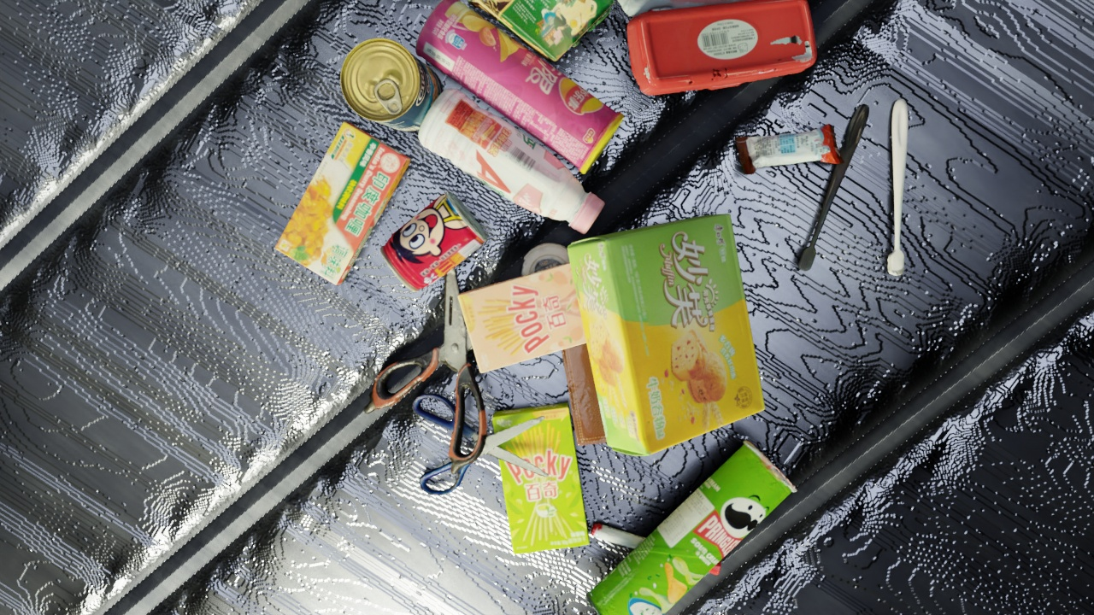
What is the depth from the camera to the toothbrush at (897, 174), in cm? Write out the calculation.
Opposite edges: (899, 97), (896, 275)
Physical size parallel to the image plane: about 18.3 cm
Size in the image = sqrt((899 - 896)^2 + (275 - 97)^2) = 178 px
Focal length: about 780 px
Distance from the camera = focal length * physical size / size in the image = 780 * 18.3 / 178 = 80.2 cm
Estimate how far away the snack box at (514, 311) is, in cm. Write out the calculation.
Opposite edges: (467, 335), (578, 303)
Physical size parallel to the image plane: about 11.7 cm
Size in the image = sqrt((578 - 467)^2 + (335 - 303)^2) = 116 px
Distance from the camera = focal length * physical size / size in the image = 780 * 11.7 / 116 = 78.7 cm
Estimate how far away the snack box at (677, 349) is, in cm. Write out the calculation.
Opposite edges: (647, 226), (689, 439)
Physical size parallel to the image plane: about 21.4 cm
Size in the image = sqrt((689 - 647)^2 + (439 - 226)^2) = 217 px
Distance from the camera = focal length * physical size / size in the image = 780 * 21.4 / 217 = 76.9 cm
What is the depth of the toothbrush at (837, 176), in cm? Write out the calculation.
Opposite edges: (864, 104), (800, 270)
Physical size parallel to the image plane: about 18.4 cm
Size in the image = sqrt((864 - 800)^2 + (270 - 104)^2) = 178 px
Distance from the camera = focal length * physical size / size in the image = 780 * 18.4 / 178 = 80.6 cm
